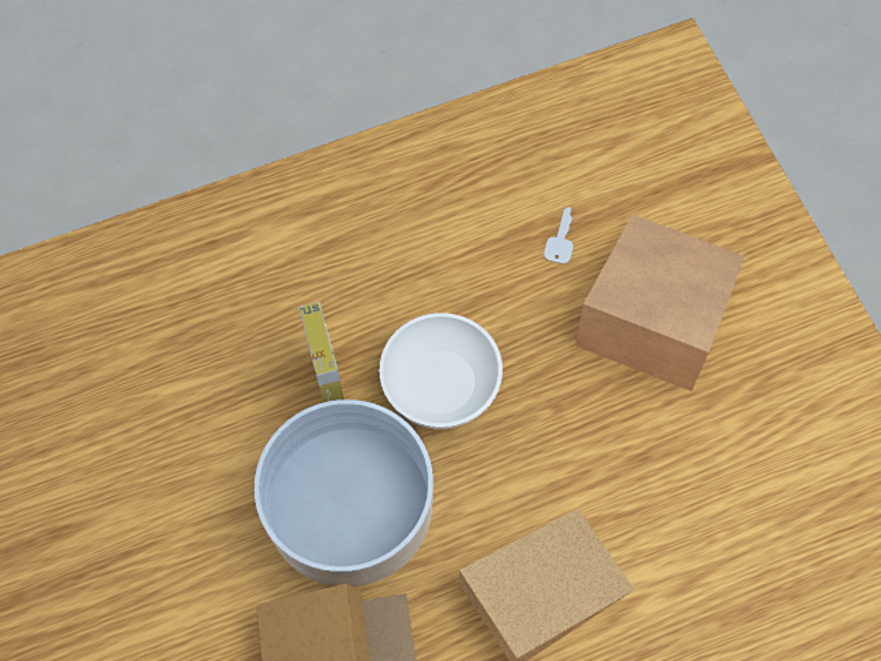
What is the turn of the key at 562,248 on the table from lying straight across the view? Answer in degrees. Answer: about 75°
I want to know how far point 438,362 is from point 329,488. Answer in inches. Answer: about 5.5 in
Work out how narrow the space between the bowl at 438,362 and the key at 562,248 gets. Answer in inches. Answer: about 4.0 in
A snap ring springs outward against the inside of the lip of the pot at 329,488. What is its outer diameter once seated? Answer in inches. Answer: about 5.1 in
